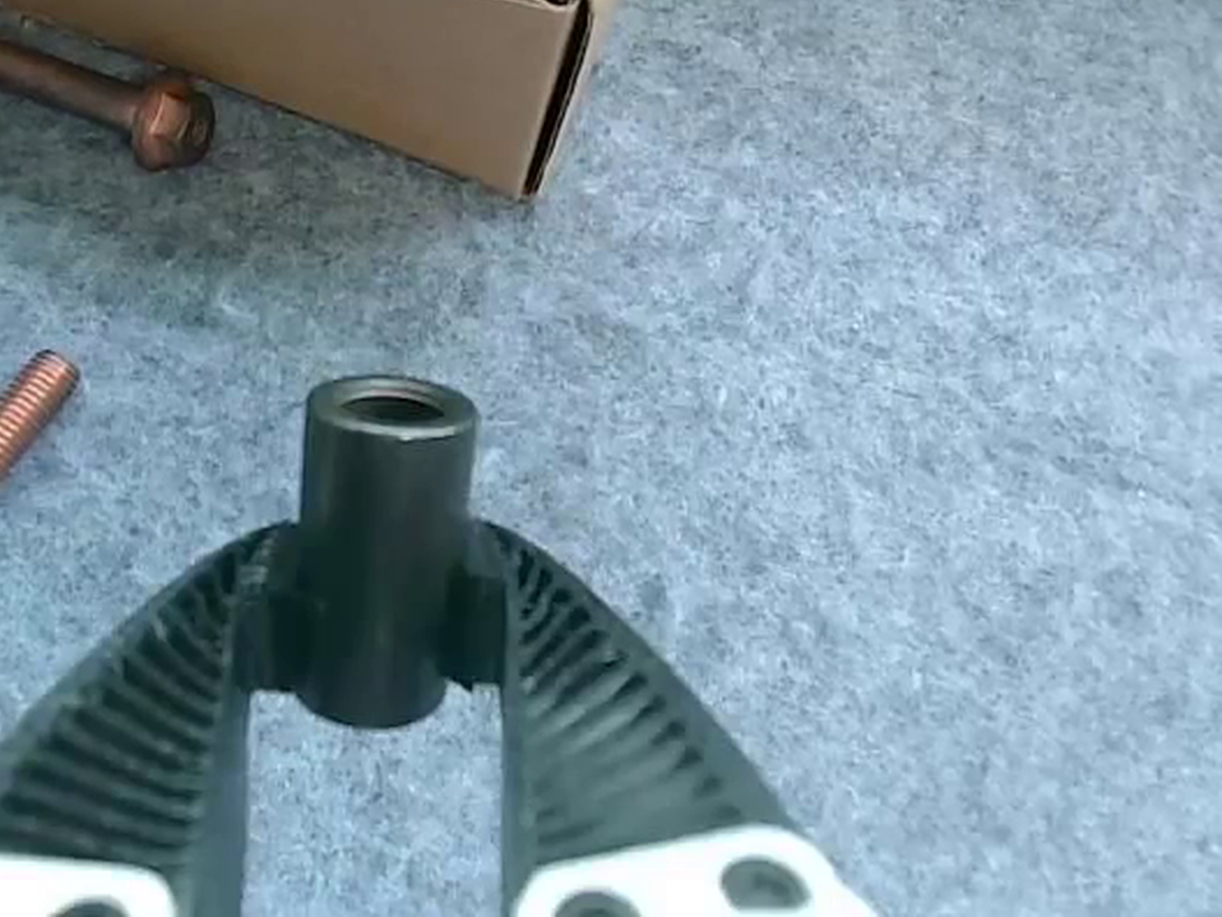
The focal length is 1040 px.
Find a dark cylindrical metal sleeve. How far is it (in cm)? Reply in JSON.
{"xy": [392, 441], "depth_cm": 10.8}
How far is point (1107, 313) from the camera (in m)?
0.228
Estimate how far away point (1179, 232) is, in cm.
23.7
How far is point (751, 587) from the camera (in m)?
0.200
